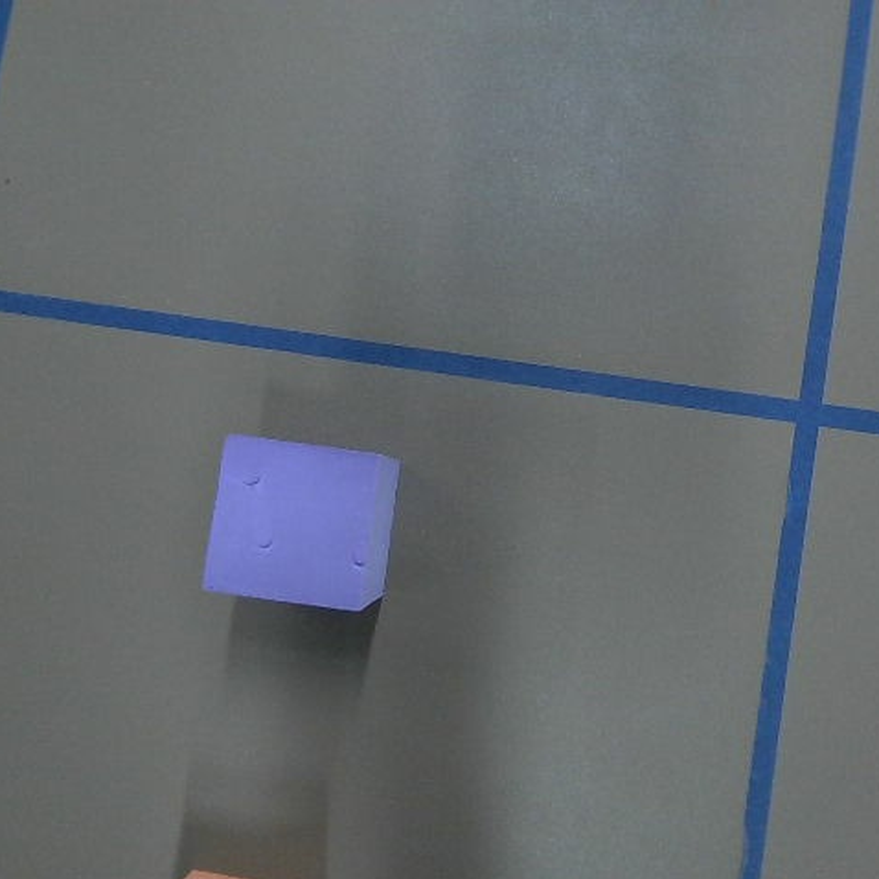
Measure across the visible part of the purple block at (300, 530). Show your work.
Physical span ~ 5.9 cm
Edges: (291, 602), (312, 445)
Apparent span = sqrt((312 - 291)**2 + (602 - 445)**2) = 158 px
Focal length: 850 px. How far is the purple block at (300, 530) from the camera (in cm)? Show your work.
Depth = focal length * physical span / apparent span = 850 * 5.9 / 158 = 31.7 cm
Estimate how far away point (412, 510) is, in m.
0.379
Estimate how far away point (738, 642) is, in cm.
36.7
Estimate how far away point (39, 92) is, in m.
0.403
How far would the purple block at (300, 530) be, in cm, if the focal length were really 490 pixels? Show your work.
Depth = focal length * physical span / apparent span = 490 * 5.9 / 158 = 18.3 cm
